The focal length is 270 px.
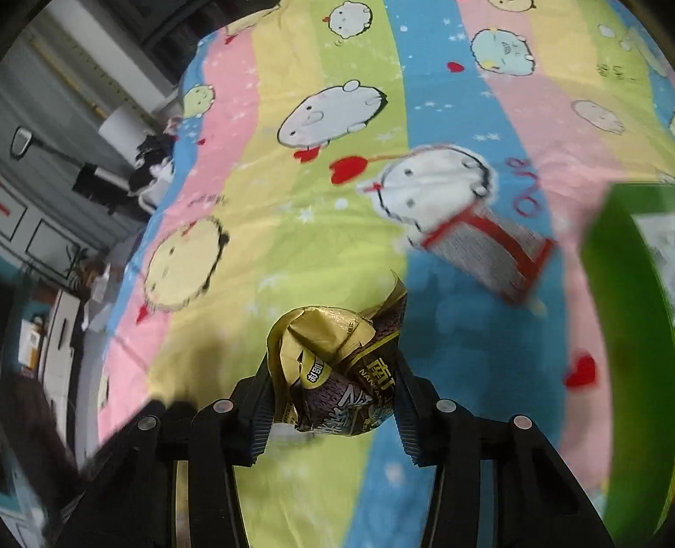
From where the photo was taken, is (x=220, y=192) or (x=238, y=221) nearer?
(x=238, y=221)

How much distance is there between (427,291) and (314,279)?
3.38 inches

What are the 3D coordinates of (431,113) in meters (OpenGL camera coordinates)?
(0.106, 0.183, -0.254)

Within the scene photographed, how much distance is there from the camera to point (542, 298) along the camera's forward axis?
0.134 meters

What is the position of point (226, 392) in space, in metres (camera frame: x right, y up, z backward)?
(-0.090, -0.095, -0.190)

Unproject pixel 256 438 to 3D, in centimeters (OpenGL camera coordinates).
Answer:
(-2.5, -5.1, -6.9)

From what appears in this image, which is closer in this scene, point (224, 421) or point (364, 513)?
point (224, 421)

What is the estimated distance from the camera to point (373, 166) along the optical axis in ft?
0.797

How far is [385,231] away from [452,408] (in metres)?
0.152

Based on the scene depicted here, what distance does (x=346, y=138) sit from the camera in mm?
283

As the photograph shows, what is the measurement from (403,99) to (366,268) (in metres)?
0.246

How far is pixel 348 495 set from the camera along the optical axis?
12.3 cm

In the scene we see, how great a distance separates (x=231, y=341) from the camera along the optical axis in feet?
0.693

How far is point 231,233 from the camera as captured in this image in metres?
0.277

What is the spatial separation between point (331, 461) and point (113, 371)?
30.5 centimetres

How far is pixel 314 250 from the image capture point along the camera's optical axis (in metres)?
0.221

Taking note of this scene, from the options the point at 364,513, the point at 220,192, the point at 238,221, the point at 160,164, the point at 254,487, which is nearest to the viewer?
the point at 364,513

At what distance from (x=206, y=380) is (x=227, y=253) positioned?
0.130 meters

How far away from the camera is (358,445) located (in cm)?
13.9

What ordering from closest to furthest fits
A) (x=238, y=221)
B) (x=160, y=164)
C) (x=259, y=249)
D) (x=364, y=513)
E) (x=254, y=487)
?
(x=364, y=513), (x=254, y=487), (x=259, y=249), (x=238, y=221), (x=160, y=164)

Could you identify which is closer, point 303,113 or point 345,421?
point 345,421

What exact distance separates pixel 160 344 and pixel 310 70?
17.53 inches

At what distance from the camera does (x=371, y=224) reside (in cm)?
21.1
